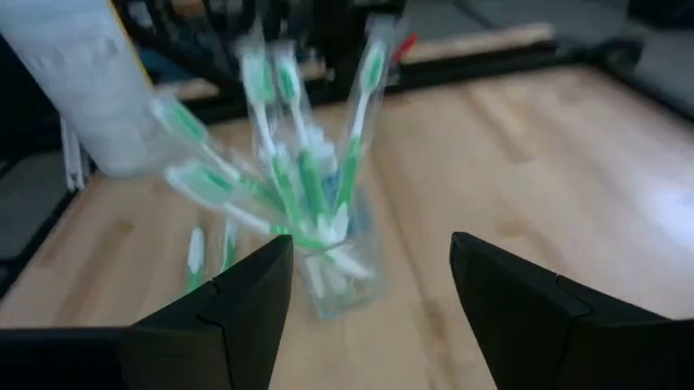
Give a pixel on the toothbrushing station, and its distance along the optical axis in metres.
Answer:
(324,234), 0.237 metres

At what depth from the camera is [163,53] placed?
1.530 ft

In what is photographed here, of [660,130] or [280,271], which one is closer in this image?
[280,271]

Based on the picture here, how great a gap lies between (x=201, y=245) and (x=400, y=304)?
0.197m

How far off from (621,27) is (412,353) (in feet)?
11.223

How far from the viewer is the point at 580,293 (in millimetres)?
70

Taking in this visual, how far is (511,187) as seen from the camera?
356mm

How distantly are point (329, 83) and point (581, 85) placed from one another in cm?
36.0

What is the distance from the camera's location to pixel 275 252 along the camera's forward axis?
92 mm

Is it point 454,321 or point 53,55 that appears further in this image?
point 53,55

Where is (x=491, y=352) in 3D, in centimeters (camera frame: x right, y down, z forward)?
(3.9, 4.2, 9.2)

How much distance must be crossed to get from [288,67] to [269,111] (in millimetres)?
32

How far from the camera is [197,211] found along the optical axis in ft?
1.266

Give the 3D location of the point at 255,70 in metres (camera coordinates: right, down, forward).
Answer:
(-0.054, -0.074, 0.214)

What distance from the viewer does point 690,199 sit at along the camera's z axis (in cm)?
31.6

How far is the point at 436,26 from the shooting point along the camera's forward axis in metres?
3.148

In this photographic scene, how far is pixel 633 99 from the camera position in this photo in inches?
17.71
